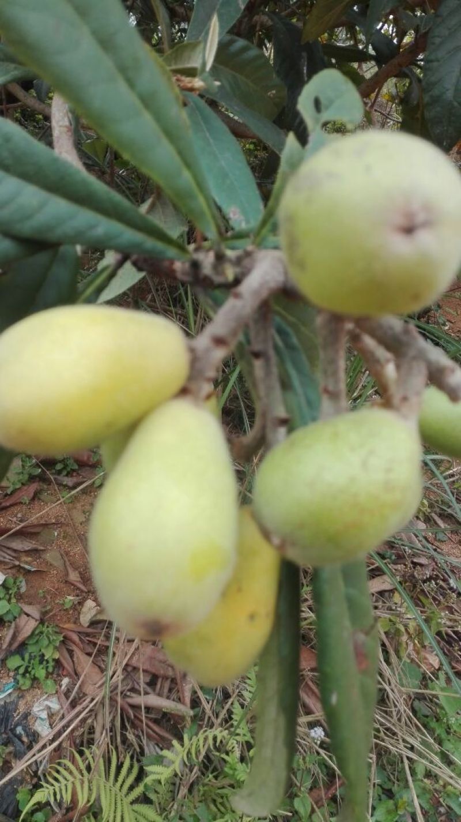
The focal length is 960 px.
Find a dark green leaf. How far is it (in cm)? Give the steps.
Position in the image: (362, 636)
Opposite edges: (356, 560), (370, 743)
Size in pixels = √((370 - 356)² + (743 - 560)²) = 184 px
True size ≈ 5.0 cm
Depth = focal length · true size / size in pixels = 960 · 5.0 / 184 = 26.1 cm
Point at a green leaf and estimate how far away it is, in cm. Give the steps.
Position in the image: (275, 706)
Opposite edges: (260, 814), (295, 566)
Size in pixels = √((295 - 260)² + (814 - 566)²) = 250 px
True size ≈ 6.5 cm
Depth = focal length · true size / size in pixels = 960 · 6.5 / 250 = 25.0 cm
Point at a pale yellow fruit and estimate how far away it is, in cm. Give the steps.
Position in the image: (166, 524)
Opposite edges: (146, 637), (187, 400)
Size in pixels = √((187 - 146)² + (637 - 400)²) = 241 px
True size ≈ 4.8 cm
Depth = focal length · true size / size in pixels = 960 · 4.8 / 241 = 19.1 cm
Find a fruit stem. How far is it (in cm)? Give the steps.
Position in the image: (233, 321)
Opposite edges: (185, 391), (278, 253)
Size in pixels = √((278 - 185)² + (391 - 253)²) = 166 px
True size ≈ 3.7 cm
Depth = focal length · true size / size in pixels = 960 · 3.7 / 166 = 21.4 cm
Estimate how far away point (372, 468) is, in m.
0.195
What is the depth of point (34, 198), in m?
0.244
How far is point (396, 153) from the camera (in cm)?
18.2
